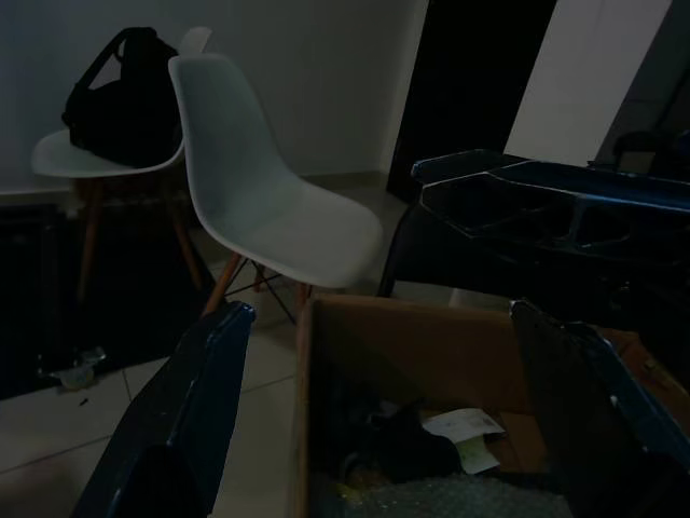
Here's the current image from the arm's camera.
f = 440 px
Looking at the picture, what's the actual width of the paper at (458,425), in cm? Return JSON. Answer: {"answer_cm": 4.4}
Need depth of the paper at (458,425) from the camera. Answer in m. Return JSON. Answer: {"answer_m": 0.611}
